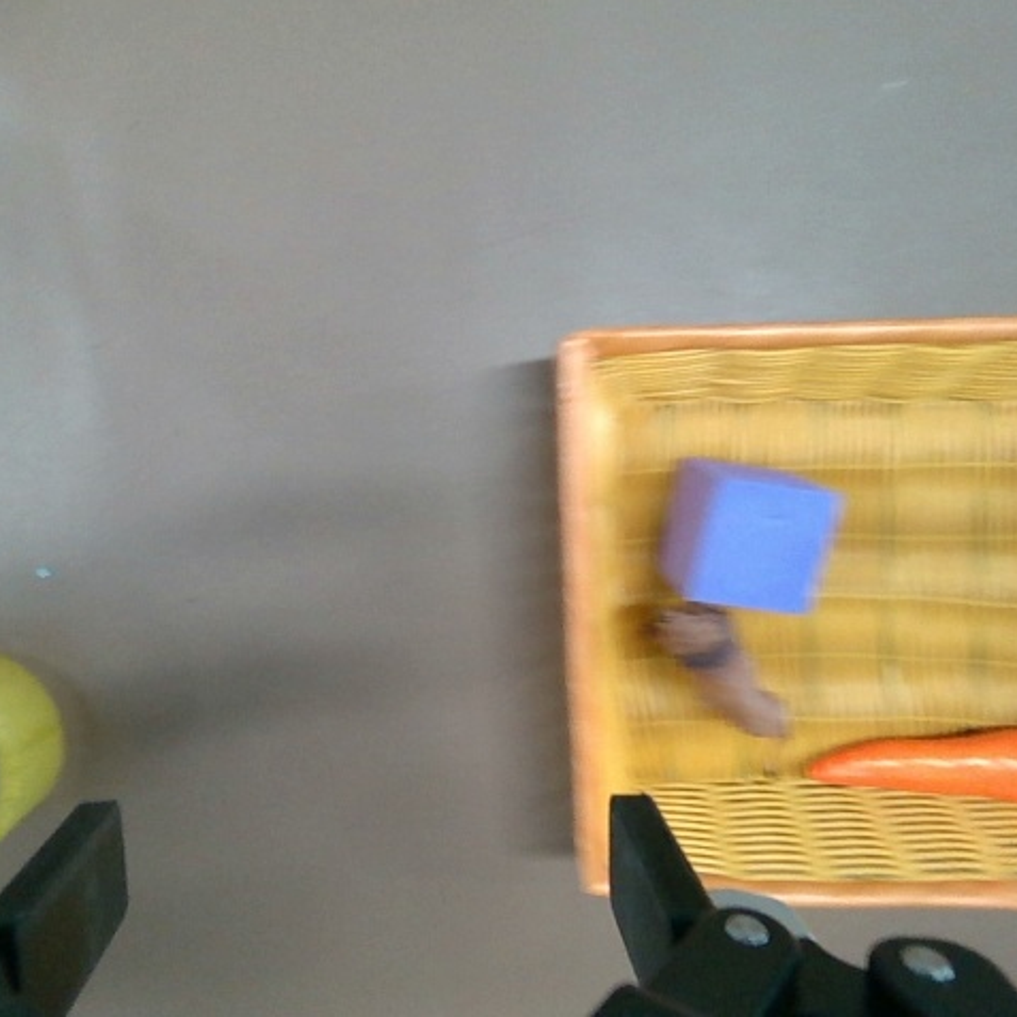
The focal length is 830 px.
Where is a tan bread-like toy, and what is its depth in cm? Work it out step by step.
Location: (698, 634)
Opposite edges: (698, 688), (747, 657)
Size in the image = sqrt((747 - 698)^2 + (688 - 657)^2) = 58 px
Real size: about 2.8 cm
Distance from the camera = focal length * real size / size in the image = 830 * 2.8 / 58 = 40.1 cm
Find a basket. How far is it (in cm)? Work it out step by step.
Location: (954, 429)
Opposite edges: (830, 325), (830, 902)
Size in the image = 902 - 325 = 577 px
Real size: about 28.0 cm
Distance from the camera = focal length * real size / size in the image = 830 * 28.0 / 577 = 40.3 cm
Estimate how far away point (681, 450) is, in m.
0.448
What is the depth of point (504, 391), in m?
0.455
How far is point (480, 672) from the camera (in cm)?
47.2
